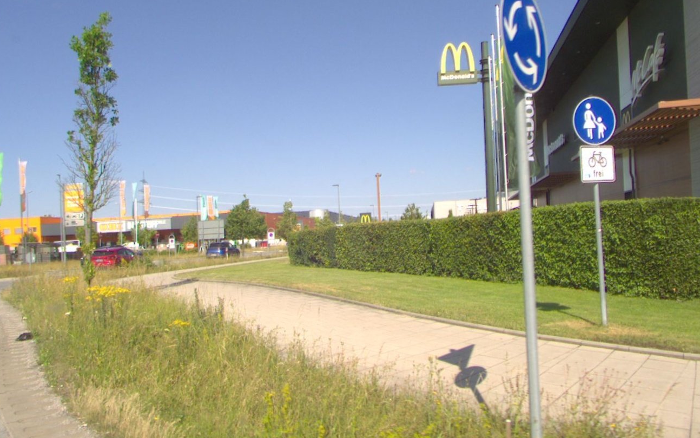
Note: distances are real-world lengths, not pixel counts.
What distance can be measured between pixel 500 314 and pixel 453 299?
2050 millimetres

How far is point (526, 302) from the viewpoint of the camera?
9.90 m

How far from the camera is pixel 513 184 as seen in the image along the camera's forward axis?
2540 centimetres

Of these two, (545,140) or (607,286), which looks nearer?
(607,286)

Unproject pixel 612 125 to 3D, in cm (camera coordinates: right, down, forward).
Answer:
(335, -114, 702)

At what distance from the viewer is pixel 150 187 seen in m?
71.5

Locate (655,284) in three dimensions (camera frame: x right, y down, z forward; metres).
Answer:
(5.36, 1.11, 9.62)

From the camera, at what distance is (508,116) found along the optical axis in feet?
72.6

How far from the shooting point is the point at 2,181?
4307cm

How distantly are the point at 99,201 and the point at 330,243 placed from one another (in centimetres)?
1006

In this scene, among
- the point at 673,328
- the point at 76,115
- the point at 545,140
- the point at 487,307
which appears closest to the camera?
the point at 673,328

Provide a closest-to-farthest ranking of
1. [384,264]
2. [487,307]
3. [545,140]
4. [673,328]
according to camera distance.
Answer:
1. [673,328]
2. [487,307]
3. [384,264]
4. [545,140]

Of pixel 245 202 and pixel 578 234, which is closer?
pixel 578 234

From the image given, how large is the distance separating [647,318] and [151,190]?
71145 mm

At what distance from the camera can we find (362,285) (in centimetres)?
1303

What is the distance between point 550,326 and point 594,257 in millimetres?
3903

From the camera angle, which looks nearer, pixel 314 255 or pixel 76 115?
pixel 76 115

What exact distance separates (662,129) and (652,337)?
1210 cm

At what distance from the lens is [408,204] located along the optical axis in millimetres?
76659

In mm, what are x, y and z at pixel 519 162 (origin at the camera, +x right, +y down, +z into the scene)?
(6922, -2221, 22205)

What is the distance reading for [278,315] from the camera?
9334mm

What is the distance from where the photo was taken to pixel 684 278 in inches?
367

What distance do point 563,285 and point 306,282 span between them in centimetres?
620
